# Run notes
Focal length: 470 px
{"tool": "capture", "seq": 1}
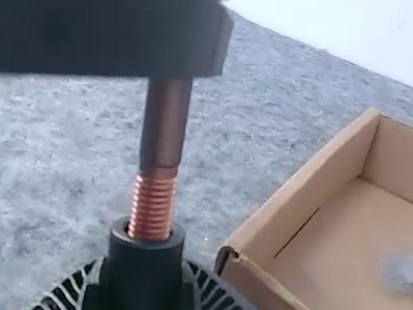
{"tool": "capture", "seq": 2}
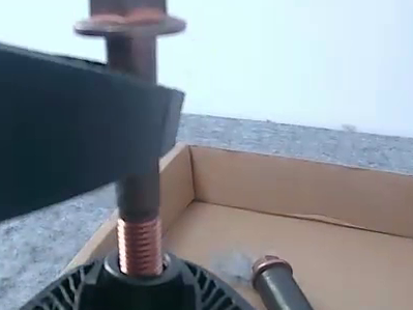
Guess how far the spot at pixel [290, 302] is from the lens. 19.3 centimeters
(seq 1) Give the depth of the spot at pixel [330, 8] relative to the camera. 40.0 centimeters
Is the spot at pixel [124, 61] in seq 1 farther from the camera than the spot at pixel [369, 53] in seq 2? No
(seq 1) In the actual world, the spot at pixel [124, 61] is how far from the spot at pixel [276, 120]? 24.3 centimeters
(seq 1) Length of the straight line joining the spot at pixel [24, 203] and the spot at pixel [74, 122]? 6.9 centimeters
